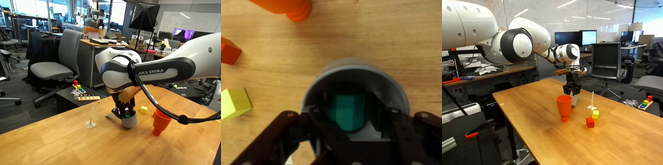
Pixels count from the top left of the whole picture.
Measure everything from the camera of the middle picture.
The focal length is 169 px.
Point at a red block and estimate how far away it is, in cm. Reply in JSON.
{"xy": [222, 49], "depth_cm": 22.8}
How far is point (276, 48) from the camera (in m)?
0.239
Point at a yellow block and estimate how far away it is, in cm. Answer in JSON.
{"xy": [232, 104], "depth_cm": 22.3}
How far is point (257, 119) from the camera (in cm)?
24.2
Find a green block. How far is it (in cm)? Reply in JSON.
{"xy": [346, 112], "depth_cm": 15.4}
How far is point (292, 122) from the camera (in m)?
0.112
